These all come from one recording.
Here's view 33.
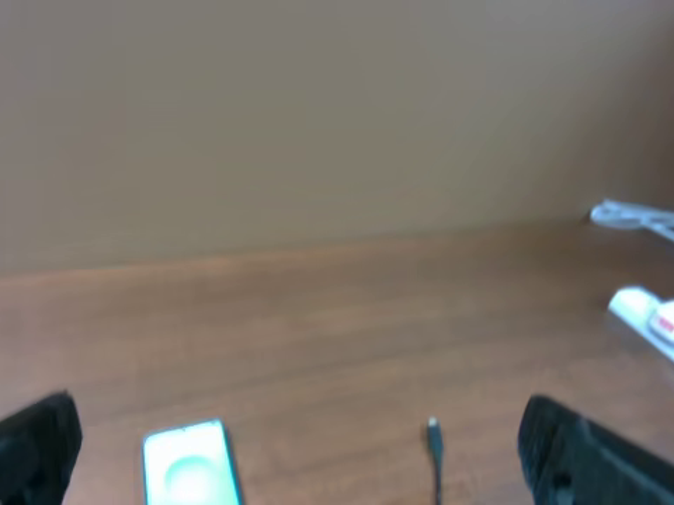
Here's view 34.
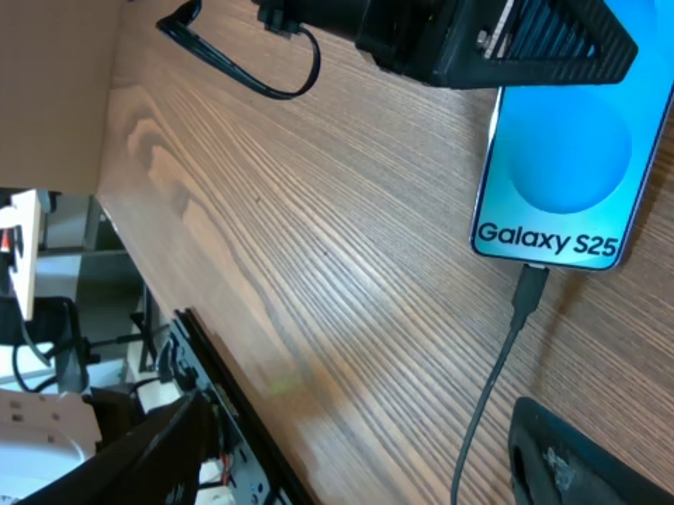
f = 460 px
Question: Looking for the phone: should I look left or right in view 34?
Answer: right

